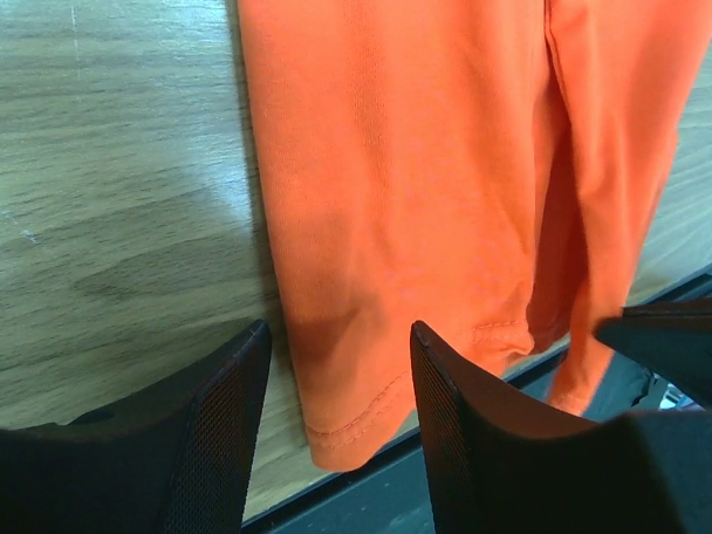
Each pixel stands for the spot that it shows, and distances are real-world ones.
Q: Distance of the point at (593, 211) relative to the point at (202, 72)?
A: That's roughly 15.2 cm.
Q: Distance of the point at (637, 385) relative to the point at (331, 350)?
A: That's roughly 33.1 cm.
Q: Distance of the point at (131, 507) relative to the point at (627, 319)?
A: That's roughly 17.4 cm.
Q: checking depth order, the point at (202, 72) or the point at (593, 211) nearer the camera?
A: The point at (202, 72) is closest.
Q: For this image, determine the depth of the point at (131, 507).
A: Maybe 6.0 cm.
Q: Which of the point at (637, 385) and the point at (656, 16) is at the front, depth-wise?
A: the point at (656, 16)
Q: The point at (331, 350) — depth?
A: Maybe 15.7 cm.
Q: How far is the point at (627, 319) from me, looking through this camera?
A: Looks like 17.2 cm.
